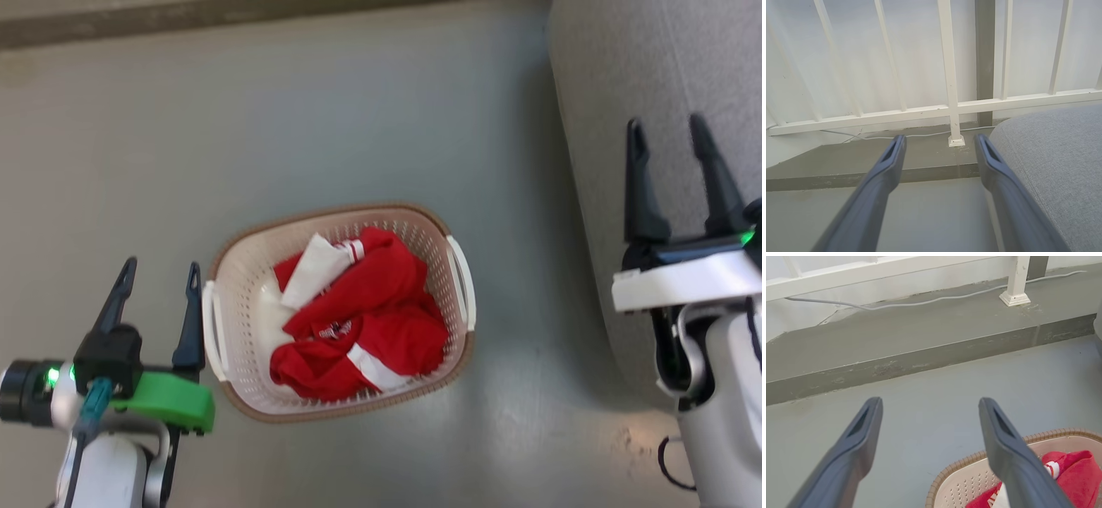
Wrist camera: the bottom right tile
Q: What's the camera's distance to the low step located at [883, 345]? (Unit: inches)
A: Maybe 26.1 inches.
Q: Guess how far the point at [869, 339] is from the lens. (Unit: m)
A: The depth is 0.694 metres.
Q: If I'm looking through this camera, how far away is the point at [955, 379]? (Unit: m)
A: Estimated at 0.652 metres.
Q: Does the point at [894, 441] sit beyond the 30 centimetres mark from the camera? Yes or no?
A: Yes
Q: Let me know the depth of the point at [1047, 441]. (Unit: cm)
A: Close to 35.3 centimetres.
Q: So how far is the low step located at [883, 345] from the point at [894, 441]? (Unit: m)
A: Close to 0.273 metres.
